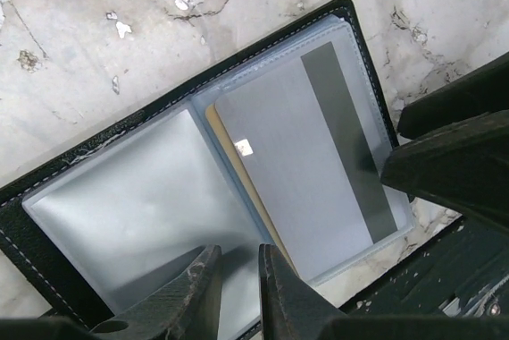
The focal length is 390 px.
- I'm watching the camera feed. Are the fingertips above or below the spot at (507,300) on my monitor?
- above
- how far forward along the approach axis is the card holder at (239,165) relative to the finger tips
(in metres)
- roughly 0.022 m
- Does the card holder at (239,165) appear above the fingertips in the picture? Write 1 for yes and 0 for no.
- 1
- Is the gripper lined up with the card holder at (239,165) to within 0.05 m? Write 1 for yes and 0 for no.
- 1
